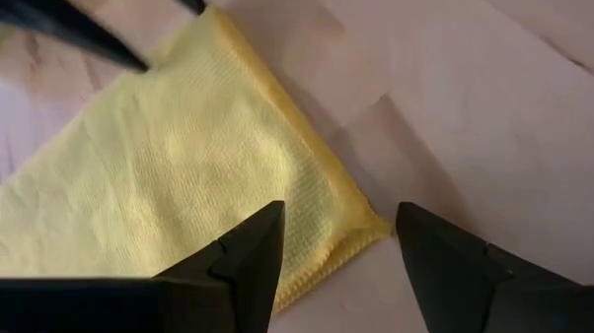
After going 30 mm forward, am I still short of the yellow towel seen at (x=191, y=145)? yep
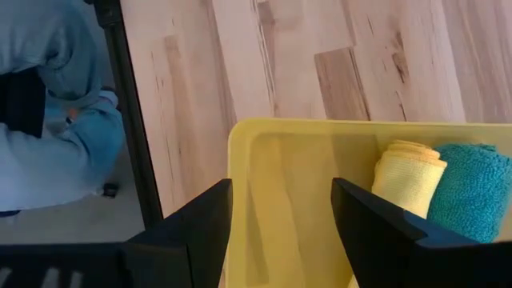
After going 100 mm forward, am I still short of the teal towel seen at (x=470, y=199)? nope
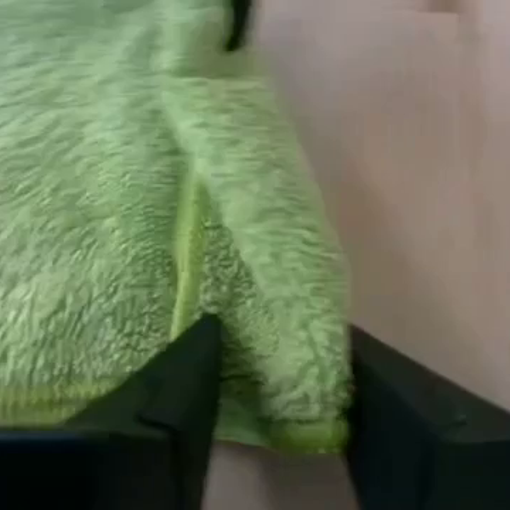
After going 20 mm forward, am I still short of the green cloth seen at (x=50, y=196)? yep
